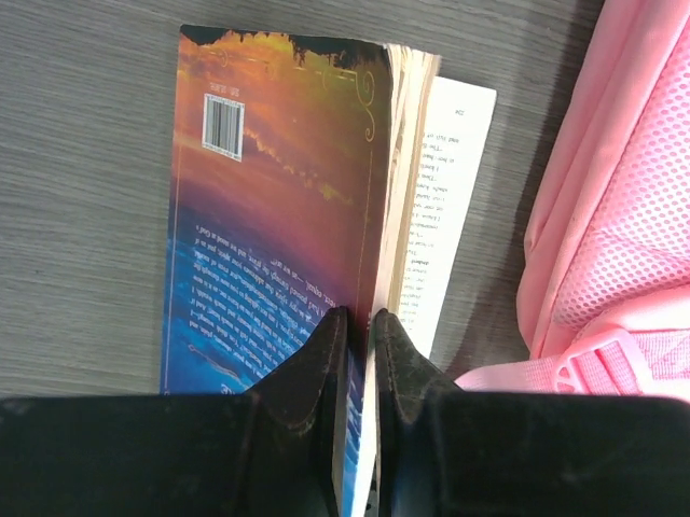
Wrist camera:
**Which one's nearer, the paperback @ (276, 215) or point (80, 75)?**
Looks like the paperback @ (276, 215).

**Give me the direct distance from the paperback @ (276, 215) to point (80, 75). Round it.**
Around 6 inches.

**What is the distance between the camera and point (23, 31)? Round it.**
Approximately 9 inches.

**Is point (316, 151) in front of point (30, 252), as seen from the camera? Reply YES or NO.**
YES

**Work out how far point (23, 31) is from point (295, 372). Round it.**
Roughly 9 inches.

